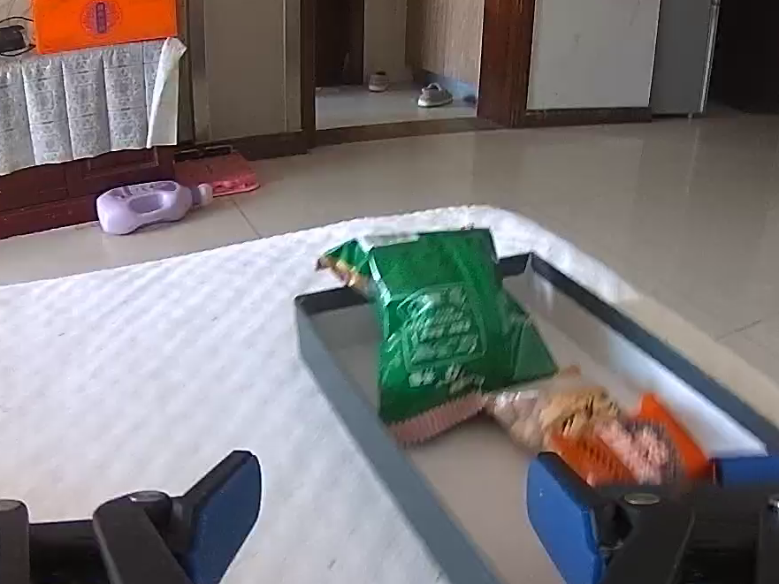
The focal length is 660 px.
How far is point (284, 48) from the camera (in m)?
2.160
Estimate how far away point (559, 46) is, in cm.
270.6
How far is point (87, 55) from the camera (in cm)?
151.6
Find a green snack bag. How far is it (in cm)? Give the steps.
Pixel: (458, 341)
Edges: (390, 235), (479, 411)
Size in the image = sqrt((479 - 390)^2 + (411 - 235)^2) = 197 px
Physical size: about 10.3 cm
Depth = focal length * physical size / size in the image = 660 * 10.3 / 197 = 34.5 cm
